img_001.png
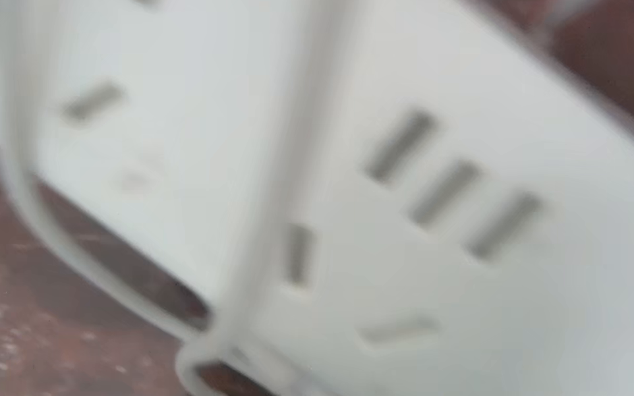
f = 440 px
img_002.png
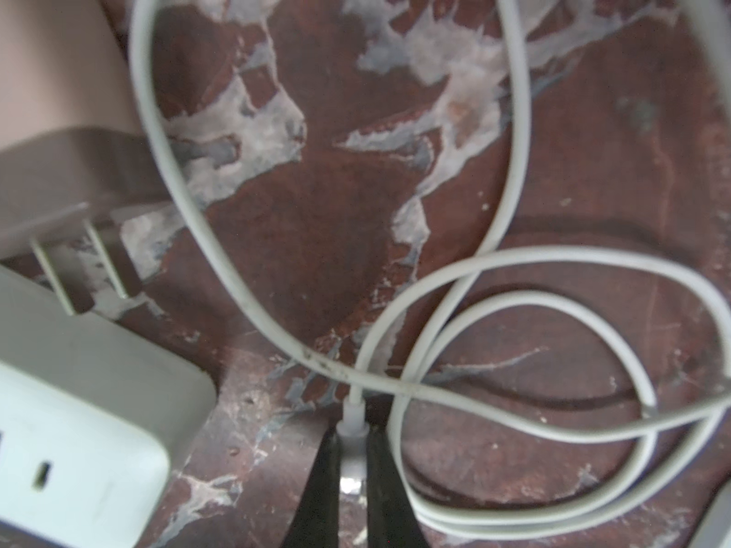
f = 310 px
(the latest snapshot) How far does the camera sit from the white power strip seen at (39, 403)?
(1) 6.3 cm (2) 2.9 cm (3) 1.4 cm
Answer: 1
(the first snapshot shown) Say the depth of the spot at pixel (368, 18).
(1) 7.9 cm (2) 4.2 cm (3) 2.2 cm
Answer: 2
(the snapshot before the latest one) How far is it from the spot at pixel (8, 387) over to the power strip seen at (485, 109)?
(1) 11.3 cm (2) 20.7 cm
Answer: 1
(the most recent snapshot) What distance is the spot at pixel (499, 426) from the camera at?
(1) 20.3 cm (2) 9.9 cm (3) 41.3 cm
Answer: 2
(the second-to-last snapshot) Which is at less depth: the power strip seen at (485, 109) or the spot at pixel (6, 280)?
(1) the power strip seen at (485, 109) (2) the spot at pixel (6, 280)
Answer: 1
